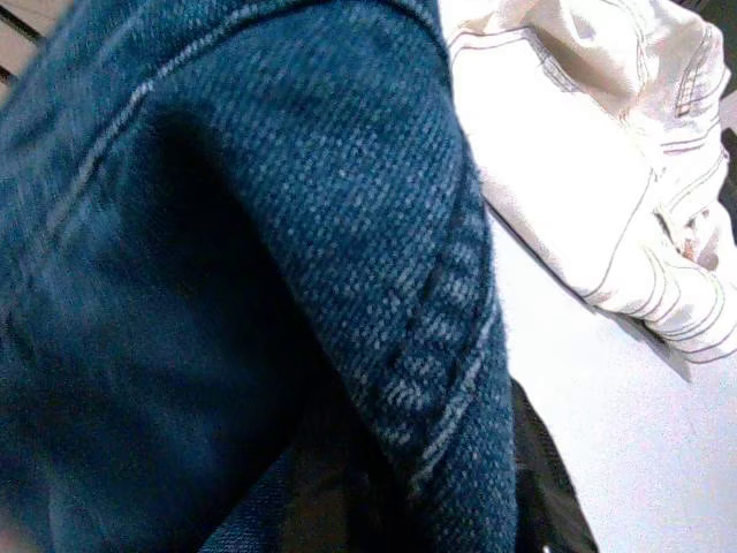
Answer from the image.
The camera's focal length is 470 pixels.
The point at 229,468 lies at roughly 90mm from the camera.
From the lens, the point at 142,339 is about 77mm away.
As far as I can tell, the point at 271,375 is 83mm from the camera.
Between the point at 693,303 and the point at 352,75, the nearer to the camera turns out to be the point at 352,75.
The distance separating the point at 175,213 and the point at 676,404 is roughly 302mm.
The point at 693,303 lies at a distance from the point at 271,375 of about 281mm.
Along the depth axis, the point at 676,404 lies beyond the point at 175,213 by 199mm.
